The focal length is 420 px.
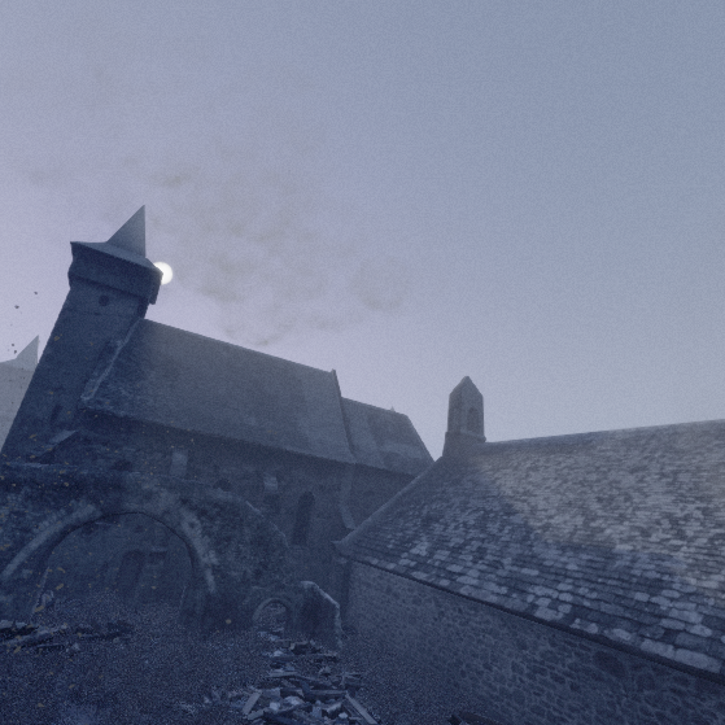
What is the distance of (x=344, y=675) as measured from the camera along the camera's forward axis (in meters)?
12.0

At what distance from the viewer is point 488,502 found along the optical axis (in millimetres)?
16687

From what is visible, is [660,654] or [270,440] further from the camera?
[270,440]

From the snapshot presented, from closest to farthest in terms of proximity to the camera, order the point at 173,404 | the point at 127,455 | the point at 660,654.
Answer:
the point at 660,654 → the point at 127,455 → the point at 173,404

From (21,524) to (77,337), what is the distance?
1036 cm

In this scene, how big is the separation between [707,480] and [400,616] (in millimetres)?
10484

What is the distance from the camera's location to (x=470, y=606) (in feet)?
41.0

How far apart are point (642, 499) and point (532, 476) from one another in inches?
181

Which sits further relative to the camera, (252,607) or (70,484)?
(252,607)

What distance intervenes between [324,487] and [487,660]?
11558 mm

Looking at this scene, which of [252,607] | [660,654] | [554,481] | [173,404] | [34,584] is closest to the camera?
[660,654]

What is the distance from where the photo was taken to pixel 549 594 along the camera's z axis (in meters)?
10.9

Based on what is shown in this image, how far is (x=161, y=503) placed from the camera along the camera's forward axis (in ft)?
45.5

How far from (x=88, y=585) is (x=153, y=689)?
9.56 m

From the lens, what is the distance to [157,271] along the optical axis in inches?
866

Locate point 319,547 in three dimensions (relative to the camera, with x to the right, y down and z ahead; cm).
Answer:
(-221, 929, 2067)

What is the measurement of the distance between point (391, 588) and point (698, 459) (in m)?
11.0

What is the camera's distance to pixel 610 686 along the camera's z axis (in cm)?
893

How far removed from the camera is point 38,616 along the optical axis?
39.0ft

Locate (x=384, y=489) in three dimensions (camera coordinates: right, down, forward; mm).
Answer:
(1173, 7272, 23769)

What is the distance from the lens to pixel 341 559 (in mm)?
18916

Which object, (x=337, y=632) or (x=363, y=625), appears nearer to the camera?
(x=337, y=632)

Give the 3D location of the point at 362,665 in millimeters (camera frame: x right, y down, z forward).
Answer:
(-44, 9084, 12426)
